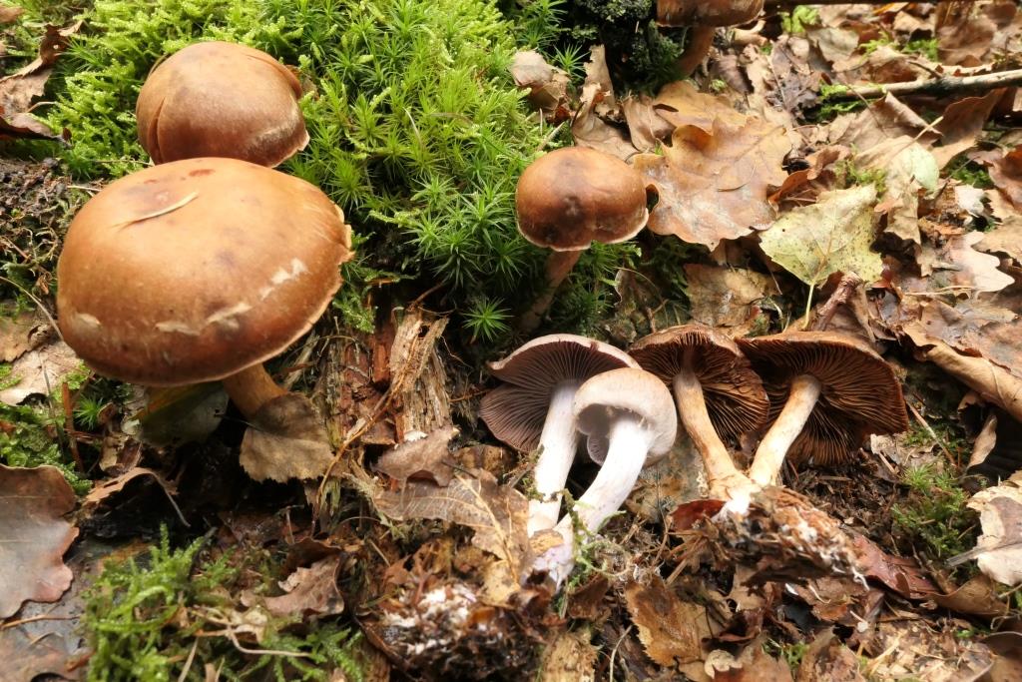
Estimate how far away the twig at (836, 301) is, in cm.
30.3
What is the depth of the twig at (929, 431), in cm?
26.8
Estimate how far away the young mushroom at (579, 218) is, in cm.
27.1
